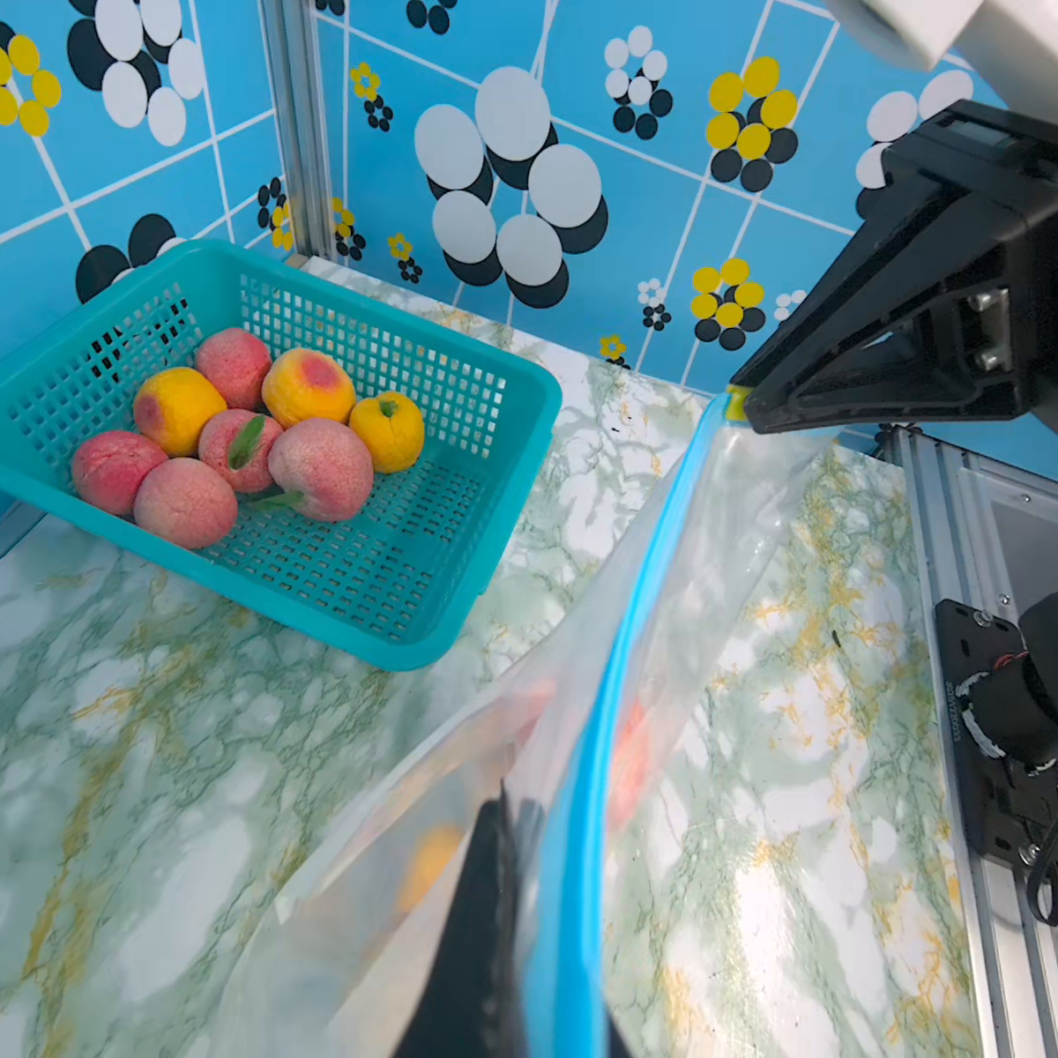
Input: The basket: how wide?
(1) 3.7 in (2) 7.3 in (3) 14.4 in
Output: 3
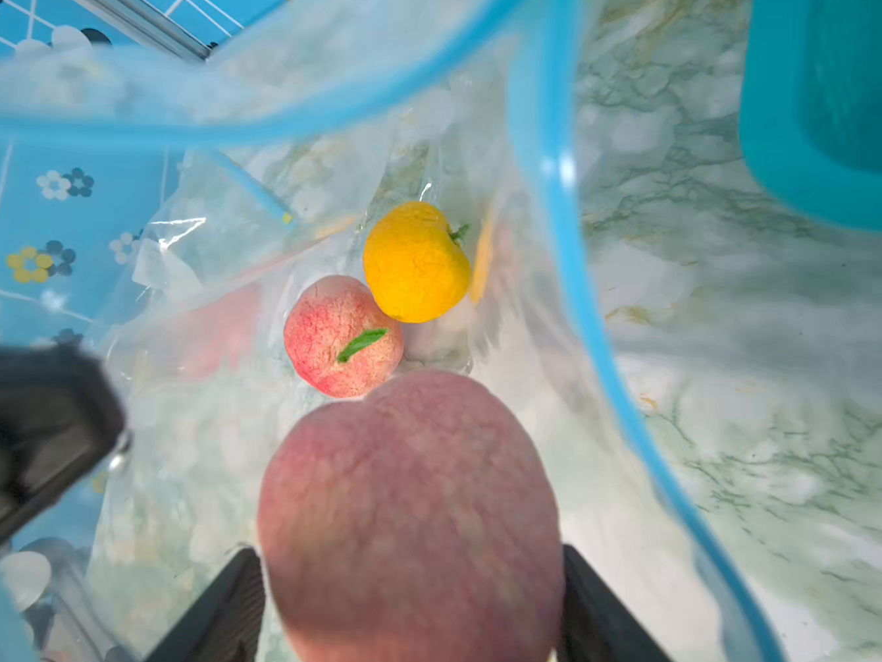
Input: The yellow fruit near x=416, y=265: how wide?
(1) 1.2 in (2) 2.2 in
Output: 2
